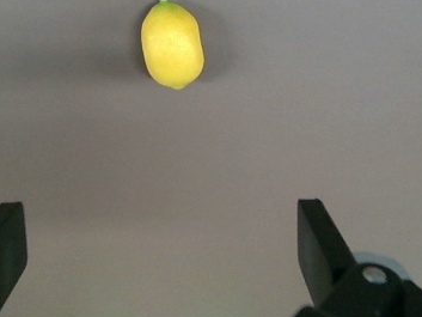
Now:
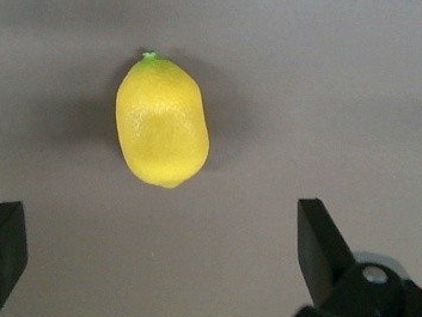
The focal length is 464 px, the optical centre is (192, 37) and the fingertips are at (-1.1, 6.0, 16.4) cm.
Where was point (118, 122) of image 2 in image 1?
[143, 43]
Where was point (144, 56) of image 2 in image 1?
[159, 1]
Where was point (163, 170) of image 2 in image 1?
[173, 74]
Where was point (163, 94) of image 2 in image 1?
[173, 25]
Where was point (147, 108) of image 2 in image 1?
[163, 34]
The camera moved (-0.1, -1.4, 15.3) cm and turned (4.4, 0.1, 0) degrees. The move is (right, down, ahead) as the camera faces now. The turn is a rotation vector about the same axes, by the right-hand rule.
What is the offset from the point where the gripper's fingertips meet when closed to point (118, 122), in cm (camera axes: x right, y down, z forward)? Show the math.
Same point in image 1: (143, 43)
Lens distortion: small
Without the rotation = (143, 43) rotated by (-4.4, -0.1, 0) degrees = (142, 79)
Shift in y = 79 − 122 = -43 px
Pixels from centre = 79 − 37 = 42 px
Depth = (focal length × move down − pixels from centre × move ahead) / shift = (464 × (-1.4) − 42 × 15.3) / (-43) = (-649.6 − 642.6) / (-43) = -1292.2 / (-43) = 30.1 cm
Right of the camera = (x − centre x) × depth / focal length = (118 − 192) × 30.1 / 464 = -4.8 cm
Down from the camera = (y − centre y) × depth / focal length = (122 − 37) × 30.1 / 464 = 5.5 cm
From the fingertips = (right, down, depth) − fingertips = (-4.8, 5.5, 30.1) − (-1.1, 6.0, 16.4) = (-3.7, -0.5, 13.7) cm
Between the fingers? no
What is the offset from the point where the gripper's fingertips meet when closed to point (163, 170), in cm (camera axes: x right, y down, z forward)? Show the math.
Same point in image 1: (173, 74)
Lens distortion: small
Without the rotation = (173, 74) rotated by (-4.4, -0.1, 0) degrees = (172, 110)
Shift in y = 110 − 170 = -60 px
Pixels from centre = 110 − 37 = 73 px
Depth = (focal length × move down − pixels from centre × move ahead) / shift = (464 × (-1.4) − 73 × 15.3) / (-60) = (-649.6 − 1116.9) / (-60) = -1766.5 / (-60) = 29.4 cm
Right of the camera = (x − centre x) × depth / focal length = (163 − 192) × 29.4 / 464 = -1.8 cm
Down from the camera = (y − centre y) × depth / focal length = (170 − 37) × 29.4 / 464 = 8.4 cm
From the fingertips = (right, down, depth) − fingertips = (-1.8, 8.4, 29.4) − (-1.1, 6.0, 16.4) = (-0.7, 2.4, 13.0) cm
Between the fingers? no
